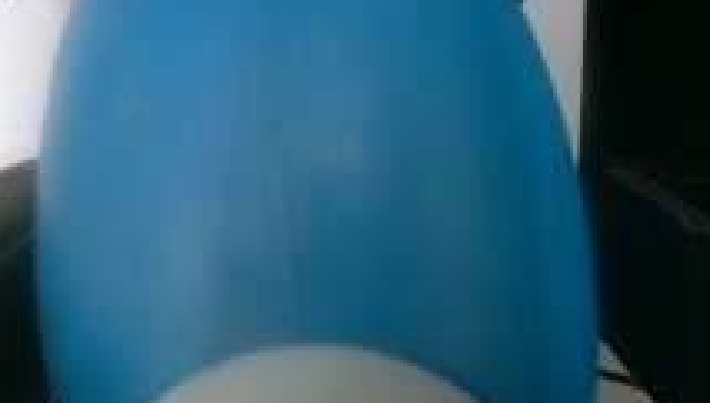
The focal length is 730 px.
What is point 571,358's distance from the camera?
0.246 ft

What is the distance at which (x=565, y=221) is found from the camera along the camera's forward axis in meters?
0.08

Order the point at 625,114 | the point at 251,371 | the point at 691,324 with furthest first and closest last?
the point at 625,114
the point at 691,324
the point at 251,371

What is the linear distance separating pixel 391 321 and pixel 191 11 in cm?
3.7

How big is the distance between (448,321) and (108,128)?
3.9 centimetres

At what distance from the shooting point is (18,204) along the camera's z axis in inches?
3.39

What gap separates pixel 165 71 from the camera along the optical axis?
71mm

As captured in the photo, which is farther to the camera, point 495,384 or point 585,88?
point 585,88

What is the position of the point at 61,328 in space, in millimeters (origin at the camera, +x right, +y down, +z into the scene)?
(-31, 13, 73)

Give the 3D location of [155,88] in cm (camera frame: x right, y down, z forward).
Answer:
(-2.0, -1.1, 7.1)

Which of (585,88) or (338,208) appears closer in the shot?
(338,208)

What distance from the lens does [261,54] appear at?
70 millimetres

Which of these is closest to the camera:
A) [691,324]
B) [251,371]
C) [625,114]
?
[251,371]

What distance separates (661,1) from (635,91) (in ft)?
0.16

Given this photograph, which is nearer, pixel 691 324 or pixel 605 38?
pixel 691 324

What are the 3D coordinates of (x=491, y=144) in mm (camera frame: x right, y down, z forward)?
(13, -6, 73)

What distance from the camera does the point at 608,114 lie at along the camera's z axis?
1.316 feet

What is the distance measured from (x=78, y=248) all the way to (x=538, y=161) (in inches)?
1.86

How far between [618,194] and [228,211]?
5.7cm

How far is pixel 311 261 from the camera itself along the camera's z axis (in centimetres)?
6.7

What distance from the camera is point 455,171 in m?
0.07

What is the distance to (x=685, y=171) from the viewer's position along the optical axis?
0.39m
